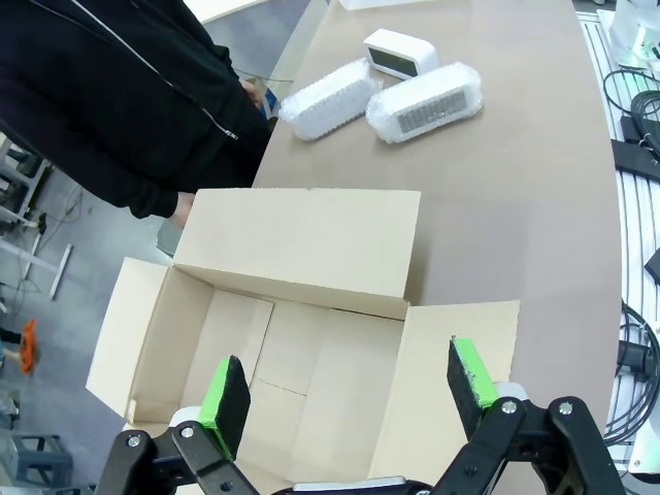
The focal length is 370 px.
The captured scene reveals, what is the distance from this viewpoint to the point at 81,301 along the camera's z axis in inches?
93.13

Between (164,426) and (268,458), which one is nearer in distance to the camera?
(268,458)

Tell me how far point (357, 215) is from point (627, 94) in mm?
700

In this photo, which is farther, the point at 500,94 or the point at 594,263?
the point at 500,94

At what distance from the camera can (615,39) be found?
0.596m

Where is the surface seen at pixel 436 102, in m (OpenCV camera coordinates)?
(0.155, -0.214, 0.491)

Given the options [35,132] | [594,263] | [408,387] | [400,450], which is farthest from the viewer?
[35,132]

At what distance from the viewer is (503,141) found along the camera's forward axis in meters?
0.495

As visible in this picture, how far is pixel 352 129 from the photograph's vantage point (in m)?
0.615

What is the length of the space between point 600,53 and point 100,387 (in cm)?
122.6

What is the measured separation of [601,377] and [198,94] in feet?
2.827

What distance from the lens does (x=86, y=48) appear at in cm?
50.4

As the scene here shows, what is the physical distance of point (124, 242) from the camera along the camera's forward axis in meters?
2.369

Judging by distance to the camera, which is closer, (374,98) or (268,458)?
(268,458)

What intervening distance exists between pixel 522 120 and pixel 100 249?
286.5 centimetres

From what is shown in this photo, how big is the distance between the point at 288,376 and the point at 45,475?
272.0 cm

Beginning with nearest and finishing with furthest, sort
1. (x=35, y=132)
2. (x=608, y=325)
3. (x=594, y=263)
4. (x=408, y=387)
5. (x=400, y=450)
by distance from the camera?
(x=400, y=450) < (x=408, y=387) < (x=608, y=325) < (x=594, y=263) < (x=35, y=132)

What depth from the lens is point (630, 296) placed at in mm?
451

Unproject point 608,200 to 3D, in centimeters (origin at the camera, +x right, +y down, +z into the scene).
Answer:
(37.8, -6.9, 40.0)

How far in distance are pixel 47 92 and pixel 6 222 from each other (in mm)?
4967

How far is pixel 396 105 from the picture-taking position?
19.54 inches

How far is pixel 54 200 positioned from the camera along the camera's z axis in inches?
129.60

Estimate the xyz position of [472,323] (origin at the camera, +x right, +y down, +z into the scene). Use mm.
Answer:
(119, 59, 290)
